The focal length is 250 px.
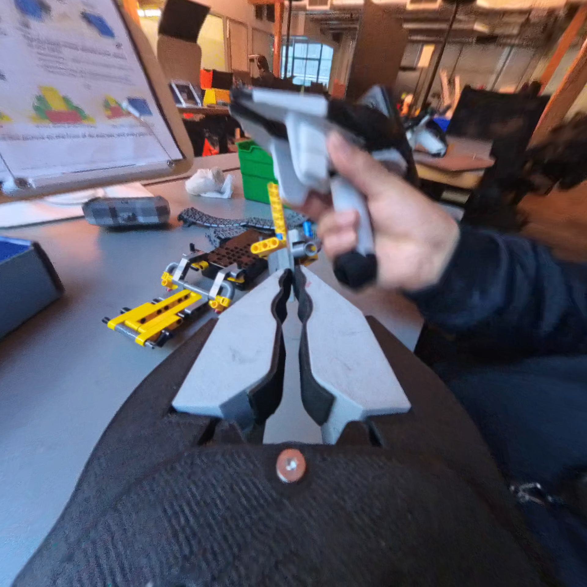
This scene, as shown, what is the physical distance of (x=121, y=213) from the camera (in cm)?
34.2

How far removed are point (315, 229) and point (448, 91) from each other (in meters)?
3.141

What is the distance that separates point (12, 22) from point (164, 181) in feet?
0.937

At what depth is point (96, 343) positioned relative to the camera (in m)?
0.210

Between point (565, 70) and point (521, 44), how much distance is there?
903 mm

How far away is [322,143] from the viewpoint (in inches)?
6.88

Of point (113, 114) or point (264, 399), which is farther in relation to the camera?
point (113, 114)

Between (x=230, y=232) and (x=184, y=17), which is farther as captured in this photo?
(x=184, y=17)

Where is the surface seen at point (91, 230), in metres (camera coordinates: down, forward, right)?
(-0.091, 0.356, -0.293)

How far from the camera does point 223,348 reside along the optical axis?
0.082 metres

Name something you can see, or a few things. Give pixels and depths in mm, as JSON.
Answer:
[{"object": "toy brick model", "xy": [235, 254], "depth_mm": 297}, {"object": "stand", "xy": [79, 95], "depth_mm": 325}, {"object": "blue-topped box", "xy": [22, 279], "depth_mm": 208}, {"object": "black tread strip", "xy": [222, 219], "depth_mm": 413}, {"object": "grey table", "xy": [79, 381], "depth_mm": 183}, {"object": "grey case", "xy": [127, 211], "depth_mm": 345}]

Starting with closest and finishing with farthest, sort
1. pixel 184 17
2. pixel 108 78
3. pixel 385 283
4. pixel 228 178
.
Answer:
pixel 385 283
pixel 108 78
pixel 228 178
pixel 184 17

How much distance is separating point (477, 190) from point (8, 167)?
1.782m

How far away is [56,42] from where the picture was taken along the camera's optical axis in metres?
0.308

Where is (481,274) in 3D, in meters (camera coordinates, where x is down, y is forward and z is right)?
(-0.016, 0.203, 0.155)

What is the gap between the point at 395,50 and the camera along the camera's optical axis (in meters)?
1.248

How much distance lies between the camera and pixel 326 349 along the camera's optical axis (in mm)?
81

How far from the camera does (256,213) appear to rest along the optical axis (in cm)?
47.0
